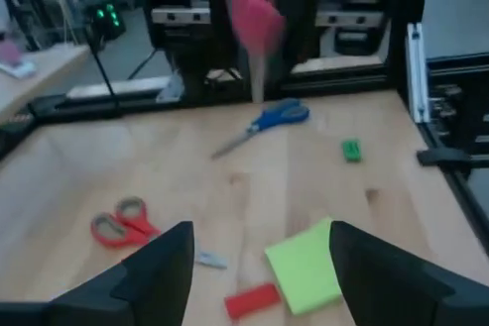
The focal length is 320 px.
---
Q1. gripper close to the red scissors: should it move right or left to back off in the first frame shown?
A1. right

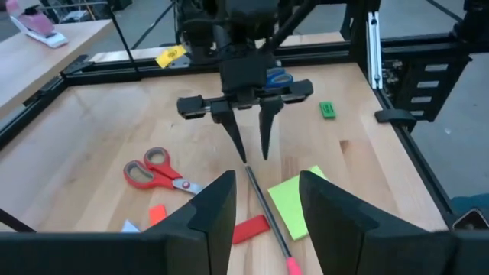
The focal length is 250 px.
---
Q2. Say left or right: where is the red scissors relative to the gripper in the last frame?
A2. left

